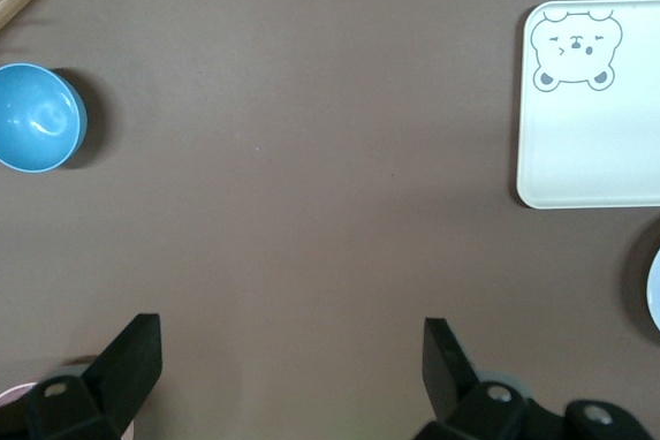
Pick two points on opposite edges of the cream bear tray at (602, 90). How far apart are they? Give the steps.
Physical span ≈ 26.7 cm
Opposite edges: (601, 1), (601, 206)
Span in the image = 206 − 1 = 205 px
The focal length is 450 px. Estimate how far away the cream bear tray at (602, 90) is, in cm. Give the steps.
Depth = focal length × physical span ÷ span in the image = 450 × 26.7 ÷ 205 = 58.6 cm
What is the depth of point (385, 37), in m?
0.57
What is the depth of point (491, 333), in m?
0.64
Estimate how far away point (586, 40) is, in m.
0.57
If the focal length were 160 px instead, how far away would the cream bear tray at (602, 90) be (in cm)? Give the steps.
Depth = focal length × physical span ÷ span in the image = 160 × 26.7 ÷ 205 = 20.8 cm
